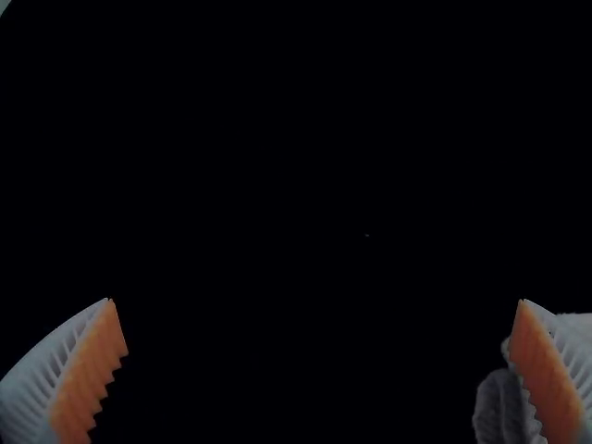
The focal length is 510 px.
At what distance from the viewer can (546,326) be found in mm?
105

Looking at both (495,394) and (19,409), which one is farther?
(495,394)

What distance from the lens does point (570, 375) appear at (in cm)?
9.1

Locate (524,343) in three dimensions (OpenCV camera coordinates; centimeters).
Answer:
(5.0, 2.8, 11.4)

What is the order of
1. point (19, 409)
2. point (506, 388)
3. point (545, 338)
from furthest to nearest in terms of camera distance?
point (506, 388)
point (545, 338)
point (19, 409)

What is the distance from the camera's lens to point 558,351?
0.098 meters

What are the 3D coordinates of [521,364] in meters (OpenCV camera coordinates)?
(0.049, 0.033, 0.115)

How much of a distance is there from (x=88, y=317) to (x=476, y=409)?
170 mm

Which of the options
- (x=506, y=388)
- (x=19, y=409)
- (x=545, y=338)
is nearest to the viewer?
(x=19, y=409)

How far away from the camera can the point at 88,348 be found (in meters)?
0.103

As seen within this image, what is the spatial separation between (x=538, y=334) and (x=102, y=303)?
105 mm

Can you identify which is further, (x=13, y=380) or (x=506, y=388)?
(x=506, y=388)

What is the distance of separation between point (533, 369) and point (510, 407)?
9.1 cm

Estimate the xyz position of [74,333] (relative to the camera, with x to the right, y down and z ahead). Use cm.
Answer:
(-5.9, 2.4, 10.5)

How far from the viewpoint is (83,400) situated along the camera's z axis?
98 mm

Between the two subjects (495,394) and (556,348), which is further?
(495,394)

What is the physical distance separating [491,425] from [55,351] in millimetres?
179

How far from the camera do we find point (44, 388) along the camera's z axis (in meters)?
0.088

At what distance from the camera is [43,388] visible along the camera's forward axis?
0.088 metres

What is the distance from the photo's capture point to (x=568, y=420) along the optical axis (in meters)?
0.086

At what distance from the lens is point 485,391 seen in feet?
0.663

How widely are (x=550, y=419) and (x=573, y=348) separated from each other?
1.7 cm
